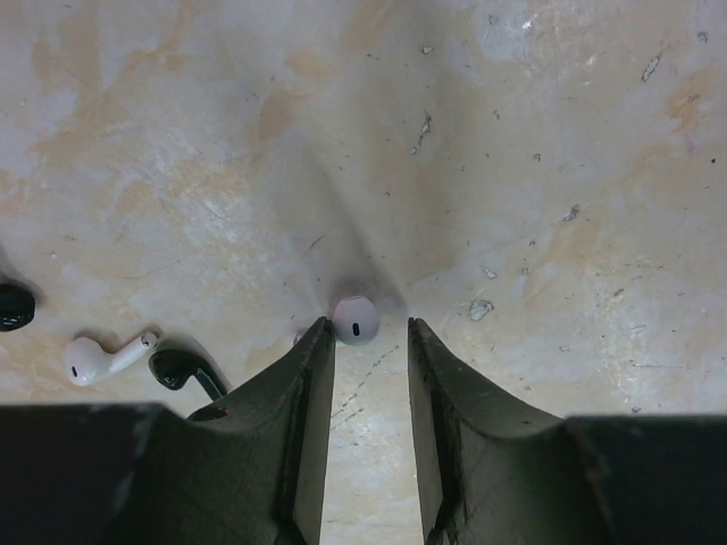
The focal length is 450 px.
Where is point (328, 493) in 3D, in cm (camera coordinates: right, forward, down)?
(-1.9, 21.0, 10.5)

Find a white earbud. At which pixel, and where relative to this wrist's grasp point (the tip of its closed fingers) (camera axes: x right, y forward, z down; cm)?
(108,355), offset (-9.5, 0.9, 1.1)

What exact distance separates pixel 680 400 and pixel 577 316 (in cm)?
7.0

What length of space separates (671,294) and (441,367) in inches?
4.09

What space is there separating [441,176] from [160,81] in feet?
0.262

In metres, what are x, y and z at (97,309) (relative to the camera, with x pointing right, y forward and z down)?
(-0.094, 0.152, 0.013)

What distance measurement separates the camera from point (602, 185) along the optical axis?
13.1 cm

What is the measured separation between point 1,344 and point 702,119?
0.784ft

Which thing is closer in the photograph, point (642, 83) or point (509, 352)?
point (642, 83)

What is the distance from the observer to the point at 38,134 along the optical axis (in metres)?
0.121

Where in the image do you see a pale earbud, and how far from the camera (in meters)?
(356, 319), 0.144 meters

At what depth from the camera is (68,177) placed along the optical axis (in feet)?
0.418

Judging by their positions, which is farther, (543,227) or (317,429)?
(543,227)

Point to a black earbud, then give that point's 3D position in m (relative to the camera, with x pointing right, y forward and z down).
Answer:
[182,369], at (-0.067, 0.158, 0.034)

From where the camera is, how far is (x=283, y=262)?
143 millimetres

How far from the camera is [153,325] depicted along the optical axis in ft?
0.511

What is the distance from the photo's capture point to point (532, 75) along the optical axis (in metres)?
0.115

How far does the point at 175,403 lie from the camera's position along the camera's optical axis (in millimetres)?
176

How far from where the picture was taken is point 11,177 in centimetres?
12.7
